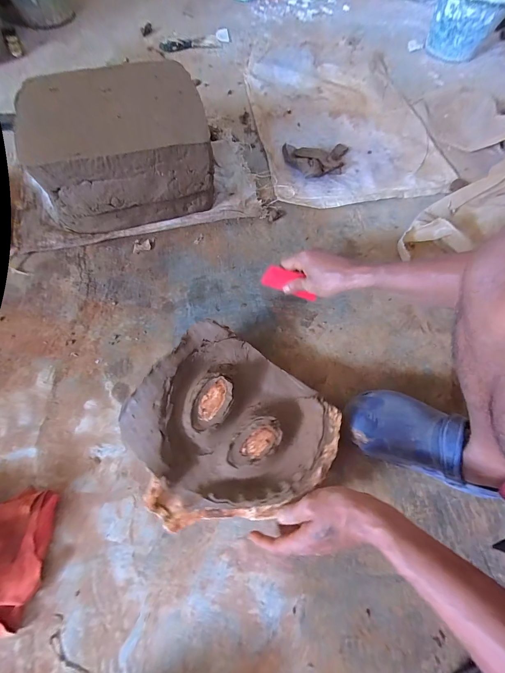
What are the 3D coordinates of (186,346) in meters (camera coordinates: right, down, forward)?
(-0.103, 0.015, 0.450)

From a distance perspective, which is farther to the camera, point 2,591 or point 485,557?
point 485,557

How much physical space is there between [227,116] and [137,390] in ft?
2.527

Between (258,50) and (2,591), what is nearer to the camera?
(2,591)

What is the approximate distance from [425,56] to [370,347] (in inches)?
41.27

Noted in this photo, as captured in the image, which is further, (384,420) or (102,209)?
(102,209)

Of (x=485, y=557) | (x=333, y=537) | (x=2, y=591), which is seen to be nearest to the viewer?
(x=333, y=537)

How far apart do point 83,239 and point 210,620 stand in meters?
0.684

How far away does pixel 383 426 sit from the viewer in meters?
0.432

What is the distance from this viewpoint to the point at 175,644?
0.365m

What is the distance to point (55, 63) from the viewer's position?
2.757 ft

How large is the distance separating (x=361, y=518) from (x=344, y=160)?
77.8 centimetres

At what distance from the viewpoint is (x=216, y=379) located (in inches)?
17.34

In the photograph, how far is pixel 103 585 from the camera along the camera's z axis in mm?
387

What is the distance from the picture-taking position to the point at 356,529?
0.317m

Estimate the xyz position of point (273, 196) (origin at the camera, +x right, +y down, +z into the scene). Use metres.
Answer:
(0.050, -0.328, 0.673)

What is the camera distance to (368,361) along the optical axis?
20.82 inches

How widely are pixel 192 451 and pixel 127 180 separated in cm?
46.6

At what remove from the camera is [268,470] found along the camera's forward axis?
1.382 feet

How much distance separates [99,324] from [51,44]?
3.189ft

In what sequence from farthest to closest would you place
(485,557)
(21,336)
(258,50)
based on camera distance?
(258,50), (21,336), (485,557)

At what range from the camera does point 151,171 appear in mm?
502

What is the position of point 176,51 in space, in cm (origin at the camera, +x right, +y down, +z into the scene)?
(-23.6, -88.8, 89.3)
